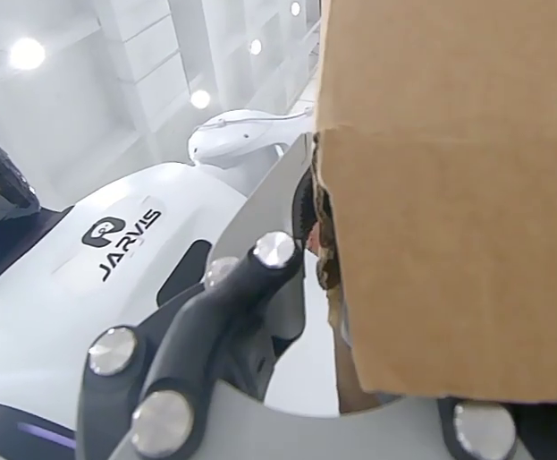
Query: Is it pixel (61, 35) or pixel (544, 115) that's closer to the camera? Answer in a sentence.
Result: In this photo, of pixel (61, 35) and pixel (544, 115), the one closer to the camera is pixel (544, 115).
Query: Can you tell how far pixel (289, 6) is from the camera? Tell me briefly.
Result: The camera is separated from pixel (289, 6) by 231.4 inches.
Query: Which is the more faraway one, pixel (296, 199) or pixel (265, 129)? Answer in a sentence.
Result: Checking pixel (296, 199) against pixel (265, 129), the farther from the camera turns out to be pixel (265, 129).
Query: Pixel (544, 115) is how far from pixel (296, 199)? Tell me briefly.
Result: Going straight from pixel (296, 199) to pixel (544, 115) covers 2.3 inches.
